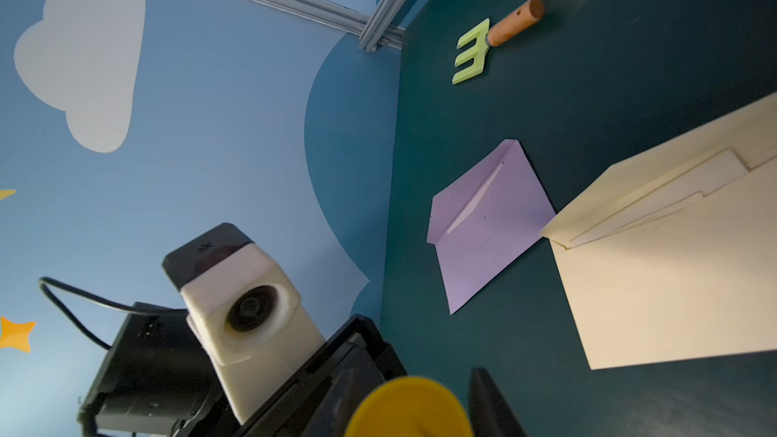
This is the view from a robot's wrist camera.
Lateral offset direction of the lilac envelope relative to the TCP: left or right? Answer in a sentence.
The side of the gripper that the lilac envelope is on is the right.

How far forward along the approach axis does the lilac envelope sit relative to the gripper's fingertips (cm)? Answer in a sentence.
To be level with the lilac envelope, the gripper must still advance 29.7 cm.

